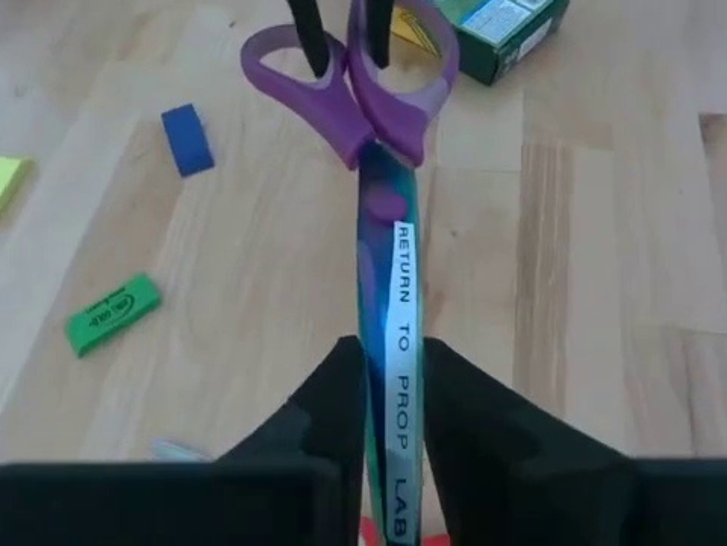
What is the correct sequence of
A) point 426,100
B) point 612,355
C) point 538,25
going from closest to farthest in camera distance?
point 426,100 < point 612,355 < point 538,25

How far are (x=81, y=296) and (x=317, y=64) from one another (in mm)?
183

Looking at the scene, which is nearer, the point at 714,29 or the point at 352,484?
the point at 352,484

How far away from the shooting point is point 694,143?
0.875 feet

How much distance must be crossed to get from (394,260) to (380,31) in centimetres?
8.9

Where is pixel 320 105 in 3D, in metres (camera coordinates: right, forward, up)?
(-0.013, 0.147, 0.050)

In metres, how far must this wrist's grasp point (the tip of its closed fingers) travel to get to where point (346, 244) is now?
0.150

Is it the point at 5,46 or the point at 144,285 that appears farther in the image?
the point at 5,46

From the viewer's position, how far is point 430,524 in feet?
0.635

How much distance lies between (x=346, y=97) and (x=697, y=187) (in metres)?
0.206

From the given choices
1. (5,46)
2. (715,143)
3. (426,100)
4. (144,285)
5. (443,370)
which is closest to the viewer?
(443,370)

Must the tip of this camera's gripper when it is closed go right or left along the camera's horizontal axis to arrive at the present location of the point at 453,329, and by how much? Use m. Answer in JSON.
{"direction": "right", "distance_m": 0.035}

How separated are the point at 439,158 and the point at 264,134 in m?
0.106

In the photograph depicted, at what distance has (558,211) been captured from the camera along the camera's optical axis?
254mm

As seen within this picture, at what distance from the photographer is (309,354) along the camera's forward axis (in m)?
0.229

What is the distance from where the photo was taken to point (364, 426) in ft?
0.265

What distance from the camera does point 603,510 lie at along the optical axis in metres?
0.041

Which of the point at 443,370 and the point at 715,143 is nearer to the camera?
the point at 443,370

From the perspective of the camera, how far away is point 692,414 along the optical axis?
0.206 m

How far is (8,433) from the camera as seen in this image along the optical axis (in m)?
0.222

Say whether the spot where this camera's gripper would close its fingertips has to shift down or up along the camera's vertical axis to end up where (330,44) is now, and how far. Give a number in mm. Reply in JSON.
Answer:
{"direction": "up", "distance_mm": 93}

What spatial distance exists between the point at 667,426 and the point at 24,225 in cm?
34.2

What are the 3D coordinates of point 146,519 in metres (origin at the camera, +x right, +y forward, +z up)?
(-0.016, 0.036, -0.018)

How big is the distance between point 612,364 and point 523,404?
0.168m

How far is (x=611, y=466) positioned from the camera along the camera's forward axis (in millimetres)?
40

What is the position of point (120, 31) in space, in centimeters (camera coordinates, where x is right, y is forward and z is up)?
(-17.6, 34.8, 17.5)

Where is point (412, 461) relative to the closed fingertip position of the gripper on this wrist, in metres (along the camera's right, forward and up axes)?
(0.002, -0.018, -0.015)
